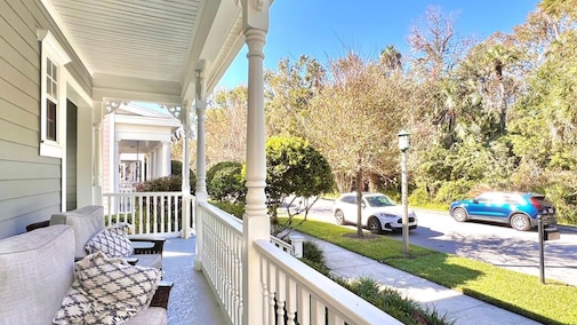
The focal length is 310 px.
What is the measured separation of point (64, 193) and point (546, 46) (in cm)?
1321

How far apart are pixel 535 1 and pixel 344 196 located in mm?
9066

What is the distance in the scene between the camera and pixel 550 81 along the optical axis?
952 cm

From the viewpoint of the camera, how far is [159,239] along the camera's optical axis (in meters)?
3.43

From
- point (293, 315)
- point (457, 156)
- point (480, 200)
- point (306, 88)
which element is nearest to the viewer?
point (293, 315)

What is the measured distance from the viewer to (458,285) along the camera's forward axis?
4570mm

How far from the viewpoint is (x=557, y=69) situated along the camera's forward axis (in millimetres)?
8881

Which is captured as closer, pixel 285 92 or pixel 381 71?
pixel 381 71

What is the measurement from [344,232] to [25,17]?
7.65 meters

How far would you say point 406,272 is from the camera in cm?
523

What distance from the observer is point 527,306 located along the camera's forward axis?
377 cm

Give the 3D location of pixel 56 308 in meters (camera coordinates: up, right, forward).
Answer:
(-0.77, -1.22, 1.65)

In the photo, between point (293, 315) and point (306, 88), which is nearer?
point (293, 315)

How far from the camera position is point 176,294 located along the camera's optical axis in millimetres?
3262

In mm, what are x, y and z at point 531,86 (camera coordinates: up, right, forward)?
(2659, 8548, 10636)

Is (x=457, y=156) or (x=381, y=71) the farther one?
(x=457, y=156)

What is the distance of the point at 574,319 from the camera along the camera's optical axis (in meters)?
3.36

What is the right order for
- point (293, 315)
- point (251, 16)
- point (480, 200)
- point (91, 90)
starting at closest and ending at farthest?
point (293, 315) → point (251, 16) → point (91, 90) → point (480, 200)

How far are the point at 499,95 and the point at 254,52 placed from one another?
14530 mm

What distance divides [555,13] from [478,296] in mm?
9435

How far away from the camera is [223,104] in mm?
19052

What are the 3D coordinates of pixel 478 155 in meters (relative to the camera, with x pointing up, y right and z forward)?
(0.29, 7.60, 12.11)

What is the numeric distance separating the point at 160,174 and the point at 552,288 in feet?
36.3
